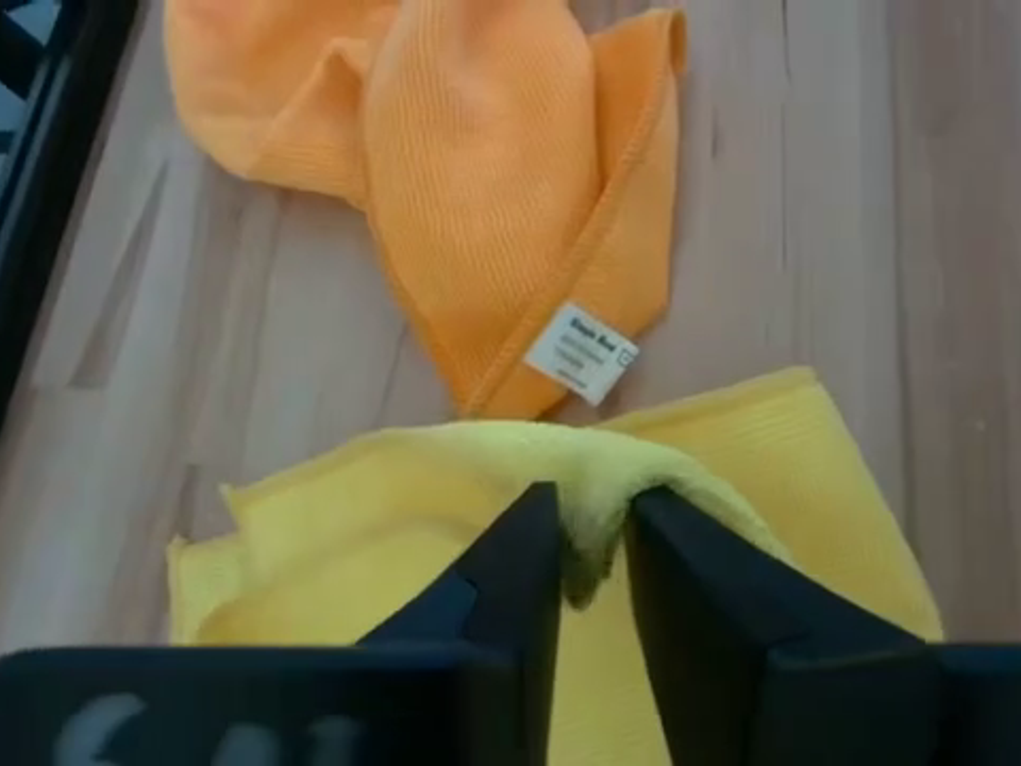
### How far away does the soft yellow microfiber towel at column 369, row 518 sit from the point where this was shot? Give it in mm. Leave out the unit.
204

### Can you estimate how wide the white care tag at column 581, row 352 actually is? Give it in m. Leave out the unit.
0.025

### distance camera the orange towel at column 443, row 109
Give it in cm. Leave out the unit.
20.9

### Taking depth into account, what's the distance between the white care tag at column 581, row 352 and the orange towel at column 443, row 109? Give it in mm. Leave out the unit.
87

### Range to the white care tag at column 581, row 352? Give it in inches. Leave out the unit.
7.5

